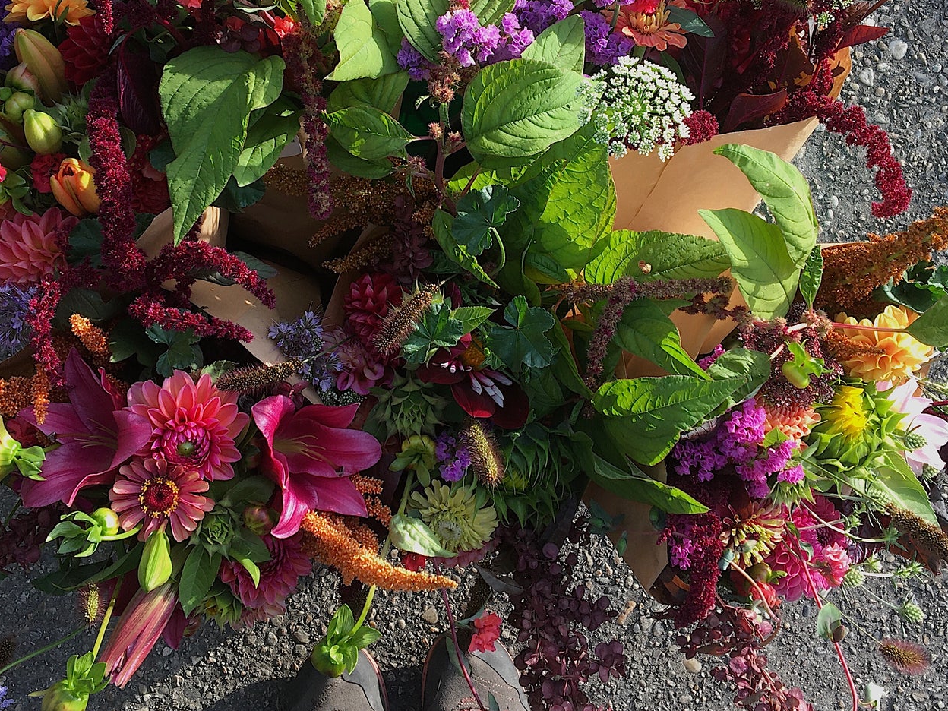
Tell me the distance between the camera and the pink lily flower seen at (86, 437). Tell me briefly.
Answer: 90.8 cm or so.
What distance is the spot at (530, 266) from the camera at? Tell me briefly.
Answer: 93.1 cm from the camera.
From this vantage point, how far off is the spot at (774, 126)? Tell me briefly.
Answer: Maybe 93.2 cm.
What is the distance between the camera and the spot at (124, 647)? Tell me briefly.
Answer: Close to 86.8 cm.
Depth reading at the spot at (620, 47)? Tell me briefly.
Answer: 93.9 cm, roughly.
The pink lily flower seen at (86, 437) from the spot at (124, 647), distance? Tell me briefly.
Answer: Close to 14.7 cm.
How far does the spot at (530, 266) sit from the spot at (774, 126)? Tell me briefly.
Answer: Estimated: 20.4 cm.
